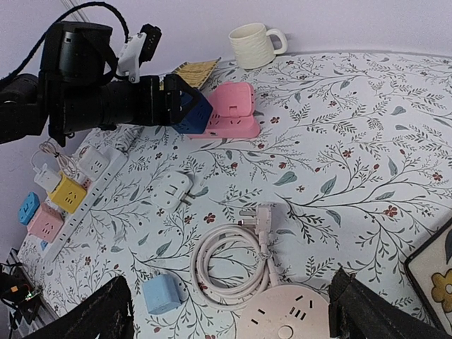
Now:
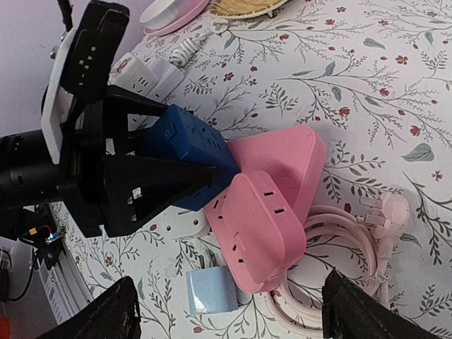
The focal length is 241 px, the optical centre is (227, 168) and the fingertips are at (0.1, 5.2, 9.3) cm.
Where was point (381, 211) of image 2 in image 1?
[256, 216]
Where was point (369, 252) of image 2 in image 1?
[254, 244]
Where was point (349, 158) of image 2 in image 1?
[238, 193]
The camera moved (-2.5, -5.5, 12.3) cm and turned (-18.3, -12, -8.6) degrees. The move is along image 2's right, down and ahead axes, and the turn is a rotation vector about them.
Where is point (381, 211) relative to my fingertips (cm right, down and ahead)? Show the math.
In image 1: (256, 216)
Lens distortion: too large to triangulate
Depth by eye: about 15.5 cm
Right of the camera: about 11.7 cm
Down from the camera: about 3.3 cm
From the fingertips = (right, down, depth) - fingertips = (11.7, 3.3, 15.5) - (0.1, 5.2, 9.3) = (11.6, -1.9, 6.2) cm
Between the fingers? no
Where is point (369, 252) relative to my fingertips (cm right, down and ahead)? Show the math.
In image 1: (254, 244)
Lens distortion: too large to triangulate
Depth by eye: about 15.3 cm
Right of the camera: about 10.8 cm
Down from the camera: about 6.4 cm
From the fingertips = (right, down, depth) - fingertips = (10.8, 6.4, 15.3) - (0.1, 5.2, 9.3) = (10.7, 1.2, 6.0) cm
Between the fingers? no
